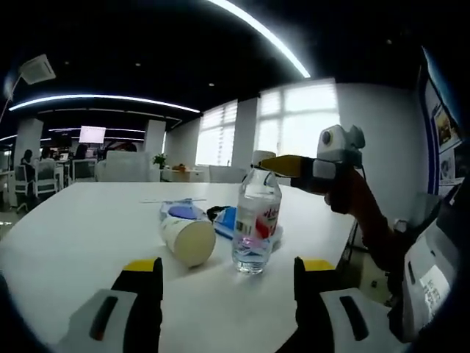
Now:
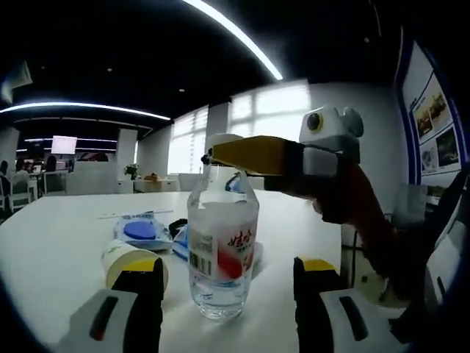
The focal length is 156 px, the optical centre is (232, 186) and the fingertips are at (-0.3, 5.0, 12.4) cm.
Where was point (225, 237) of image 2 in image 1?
[262, 210]
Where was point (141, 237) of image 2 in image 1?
[186, 218]
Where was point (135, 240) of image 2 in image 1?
[182, 219]
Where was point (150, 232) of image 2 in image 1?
[192, 214]
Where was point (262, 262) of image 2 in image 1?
[280, 242]
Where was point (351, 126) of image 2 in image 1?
[353, 141]
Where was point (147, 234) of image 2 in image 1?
[190, 215]
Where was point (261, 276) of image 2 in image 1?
[278, 251]
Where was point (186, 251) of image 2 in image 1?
[226, 228]
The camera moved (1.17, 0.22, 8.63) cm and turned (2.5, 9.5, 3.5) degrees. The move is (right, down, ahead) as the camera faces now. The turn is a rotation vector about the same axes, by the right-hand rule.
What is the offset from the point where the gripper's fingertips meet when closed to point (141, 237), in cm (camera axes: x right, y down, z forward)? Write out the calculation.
Match in image 1: (186, 218)
Lens distortion: too large to triangulate
Estimated depth ~ 26.8 cm
Right of the camera ~ -18.8 cm
Down from the camera ~ 10.6 cm
Offset = (right, down, depth) - fingertips = (-18.8, 10.6, 26.8) - (-0.3, 5.0, 12.4) = (-18.5, 5.6, 14.4) cm
Would the fingertips close on that exact spot? no
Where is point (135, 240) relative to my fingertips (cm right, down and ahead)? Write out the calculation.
Match in image 1: (182, 219)
Lens distortion: too large to triangulate
Estimated depth ~ 23.3 cm
Right of the camera ~ -17.9 cm
Down from the camera ~ 9.8 cm
Offset = (right, down, depth) - fingertips = (-17.9, 9.8, 23.3) - (-0.3, 5.0, 12.4) = (-17.6, 4.8, 10.9) cm
Would the fingertips close on that exact spot? no
